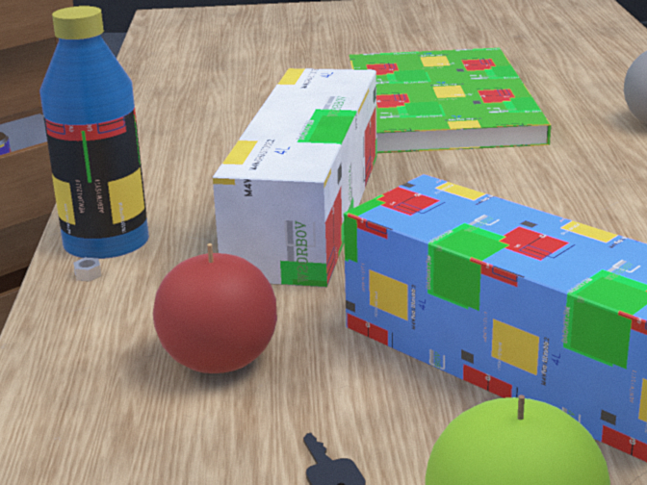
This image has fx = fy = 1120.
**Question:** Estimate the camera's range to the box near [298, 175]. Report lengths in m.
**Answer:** 0.668 meters

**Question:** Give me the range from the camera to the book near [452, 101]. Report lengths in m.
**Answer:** 0.941 meters

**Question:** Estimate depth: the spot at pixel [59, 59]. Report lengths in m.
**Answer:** 0.693 meters

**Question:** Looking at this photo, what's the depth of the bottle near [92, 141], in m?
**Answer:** 0.701 meters

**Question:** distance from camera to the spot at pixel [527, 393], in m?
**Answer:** 0.565 meters

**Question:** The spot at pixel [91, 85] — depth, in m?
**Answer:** 0.690 meters

